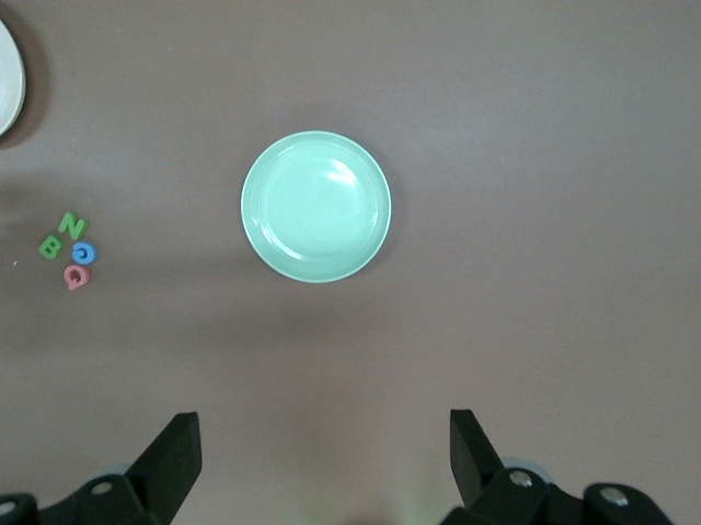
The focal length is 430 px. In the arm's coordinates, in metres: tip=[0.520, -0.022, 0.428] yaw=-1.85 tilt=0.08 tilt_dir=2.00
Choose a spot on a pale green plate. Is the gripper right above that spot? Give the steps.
Pale green plate: at (314, 197)
Going straight down, the gripper lands at: (361, 256)
Offset right in the picture ≈ -0.062 m
Offset up in the picture ≈ 0.080 m
Picture right, in the arm's axes = (cos(yaw), sin(yaw)) = (cos(-1.85), sin(-1.85)) = (-0.276, -0.961)
Picture up, in the arm's axes = (-sin(yaw), cos(yaw)) = (0.961, -0.276)
Move = offset right × picture right + offset up × picture up = -0.062 × (-0.276, -0.961) + 0.080 × (0.961, -0.276) = (0.094, 0.038) m
Goal = tip + move = (0.520, -0.022) + (0.094, 0.038) = (0.614, 0.016) m
Distance to move = √(0.094² + 0.038²) = 0.101 m
Lined up (within 0.02 m)? 0.101 ≥ 0.02, so no
